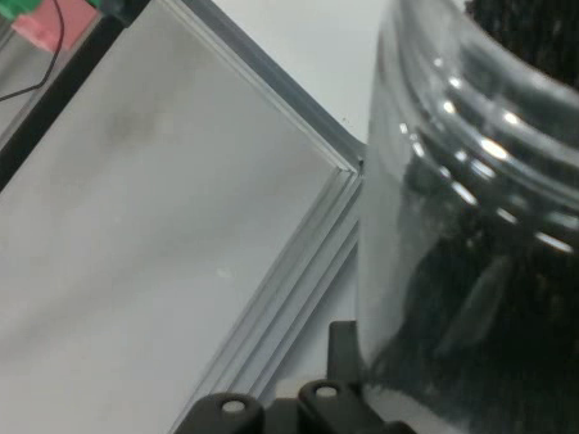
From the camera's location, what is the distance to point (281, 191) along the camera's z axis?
135.3cm

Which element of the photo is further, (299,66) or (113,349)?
(113,349)

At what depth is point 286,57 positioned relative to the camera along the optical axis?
0.718 m

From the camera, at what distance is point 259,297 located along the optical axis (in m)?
1.058

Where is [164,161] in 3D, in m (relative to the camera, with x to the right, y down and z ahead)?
(-0.267, -0.121, 1.692)

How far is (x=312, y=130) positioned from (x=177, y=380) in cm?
47.4

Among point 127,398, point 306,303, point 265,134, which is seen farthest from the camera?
point 265,134

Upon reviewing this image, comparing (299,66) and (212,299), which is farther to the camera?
(212,299)

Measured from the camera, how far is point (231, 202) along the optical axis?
143.5 cm

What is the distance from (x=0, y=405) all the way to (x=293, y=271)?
747mm

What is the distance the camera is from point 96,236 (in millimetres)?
1666

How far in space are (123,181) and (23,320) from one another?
0.357 metres

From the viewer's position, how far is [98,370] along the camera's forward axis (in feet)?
4.520

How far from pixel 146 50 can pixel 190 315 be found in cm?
107.6

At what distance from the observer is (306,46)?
663mm

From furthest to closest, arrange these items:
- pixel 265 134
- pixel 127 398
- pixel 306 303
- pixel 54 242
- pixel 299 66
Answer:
pixel 54 242
pixel 265 134
pixel 127 398
pixel 306 303
pixel 299 66

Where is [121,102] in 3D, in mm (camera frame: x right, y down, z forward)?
(-431, -296, 2036)

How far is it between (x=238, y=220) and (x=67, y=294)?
1.421 feet

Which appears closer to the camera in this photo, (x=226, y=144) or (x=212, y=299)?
(x=212, y=299)

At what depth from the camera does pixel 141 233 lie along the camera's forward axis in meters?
1.564

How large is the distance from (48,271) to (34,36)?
4.011ft

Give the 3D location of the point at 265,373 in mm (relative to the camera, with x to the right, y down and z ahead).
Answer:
(-32, 204, 1019)

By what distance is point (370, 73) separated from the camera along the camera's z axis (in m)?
0.634
